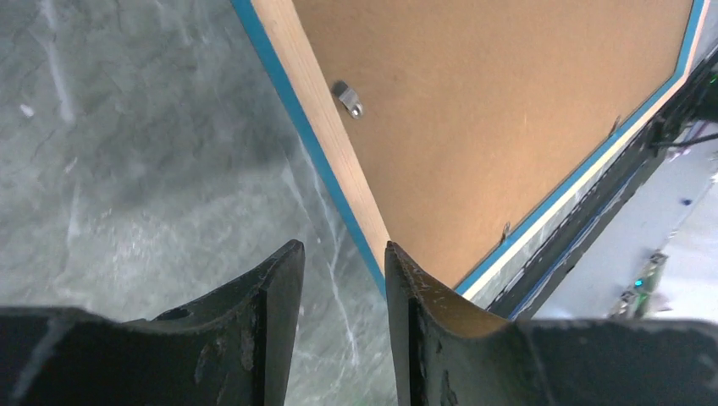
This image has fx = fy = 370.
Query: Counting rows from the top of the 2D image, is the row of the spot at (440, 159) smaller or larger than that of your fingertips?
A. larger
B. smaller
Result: B
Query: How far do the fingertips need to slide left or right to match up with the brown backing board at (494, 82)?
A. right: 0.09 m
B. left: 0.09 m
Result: A
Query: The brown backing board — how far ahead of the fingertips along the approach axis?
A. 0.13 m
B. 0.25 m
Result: A
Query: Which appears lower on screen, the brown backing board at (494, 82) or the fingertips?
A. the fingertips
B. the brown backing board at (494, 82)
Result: A
